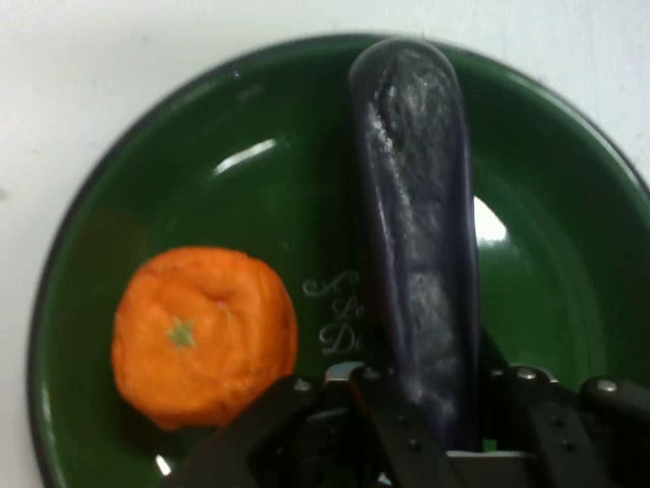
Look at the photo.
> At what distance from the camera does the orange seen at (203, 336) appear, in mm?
182 mm
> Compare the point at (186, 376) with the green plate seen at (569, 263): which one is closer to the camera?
The point at (186, 376)
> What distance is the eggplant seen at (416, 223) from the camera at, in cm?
16.5 cm
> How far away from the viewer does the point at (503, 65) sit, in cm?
23.0 cm
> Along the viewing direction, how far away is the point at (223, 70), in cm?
22.5 cm
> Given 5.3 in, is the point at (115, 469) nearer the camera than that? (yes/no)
No
